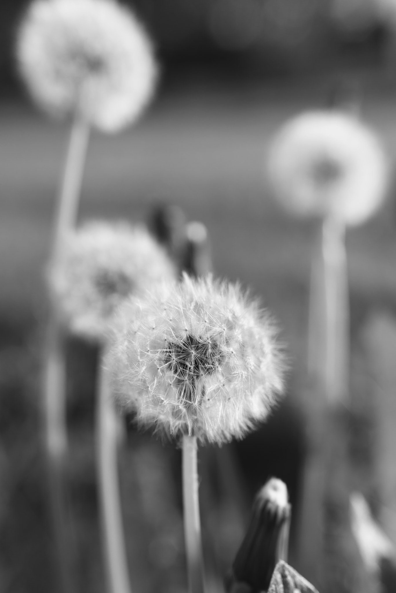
What depth does the camera see the seed head center at (192, 362) at?
I'd say 21.0 centimetres.
What's the 3D distance the seed head center at (192, 362) to pixel (26, 480)?
approx 21.0 centimetres
Tell me: the blurred dandelion at (339, 200) or the fluffy white sphere at (195, 360), which is nearer the camera?
The fluffy white sphere is nearer.
Which is closer: pixel (26, 480), the dandelion stem at (325, 395)?
The dandelion stem at (325, 395) is closer to the camera.
How far from the fluffy white sphere at (195, 360) is the dandelion stem at (325, 395)?
Estimated: 13.2 centimetres.
